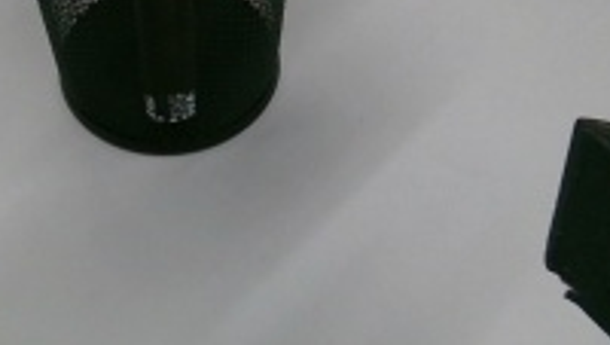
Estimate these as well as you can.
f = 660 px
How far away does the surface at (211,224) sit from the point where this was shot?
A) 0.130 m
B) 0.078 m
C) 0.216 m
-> C) 0.216 m
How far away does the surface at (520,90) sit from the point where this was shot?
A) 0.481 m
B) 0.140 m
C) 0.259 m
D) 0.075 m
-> C) 0.259 m
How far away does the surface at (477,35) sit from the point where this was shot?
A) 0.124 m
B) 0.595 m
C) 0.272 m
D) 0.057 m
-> C) 0.272 m
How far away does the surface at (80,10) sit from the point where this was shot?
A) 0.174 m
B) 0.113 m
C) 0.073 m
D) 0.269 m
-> A) 0.174 m
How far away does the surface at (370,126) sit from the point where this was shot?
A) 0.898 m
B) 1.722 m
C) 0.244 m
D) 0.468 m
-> C) 0.244 m
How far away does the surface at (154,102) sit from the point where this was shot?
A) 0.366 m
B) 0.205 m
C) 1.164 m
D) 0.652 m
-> B) 0.205 m
